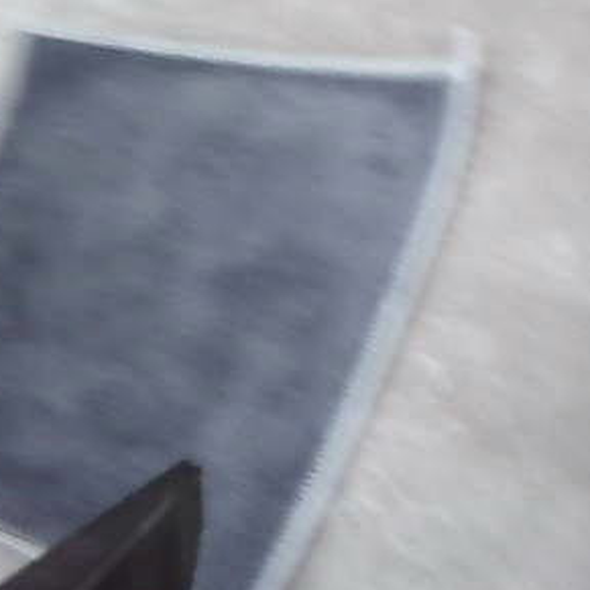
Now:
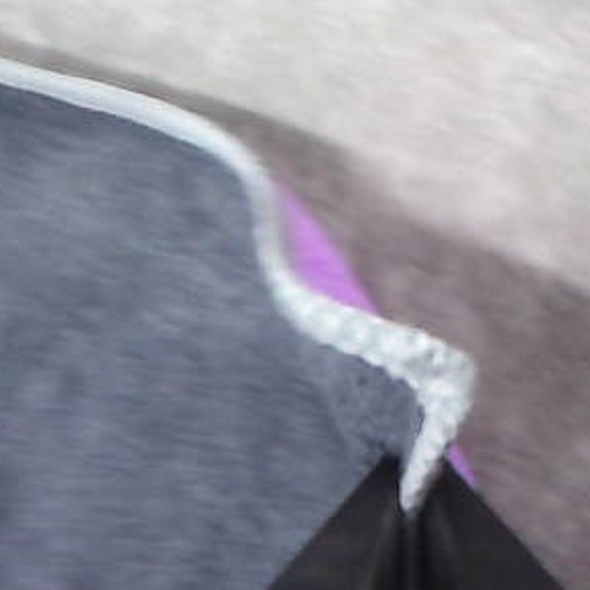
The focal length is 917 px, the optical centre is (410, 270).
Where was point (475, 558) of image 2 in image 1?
on the gripper
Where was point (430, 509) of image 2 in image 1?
on the gripper
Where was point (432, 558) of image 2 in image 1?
on the gripper
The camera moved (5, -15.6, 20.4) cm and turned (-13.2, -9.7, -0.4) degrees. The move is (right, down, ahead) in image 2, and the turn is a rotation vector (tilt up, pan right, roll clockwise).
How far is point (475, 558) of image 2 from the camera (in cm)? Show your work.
In image 1: it moves with the camera, so can't triangulate
Depth ≈ 9.4 cm
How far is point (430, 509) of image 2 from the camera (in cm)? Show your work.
In image 1: it moves with the camera, so can't triangulate
Depth ≈ 10.8 cm
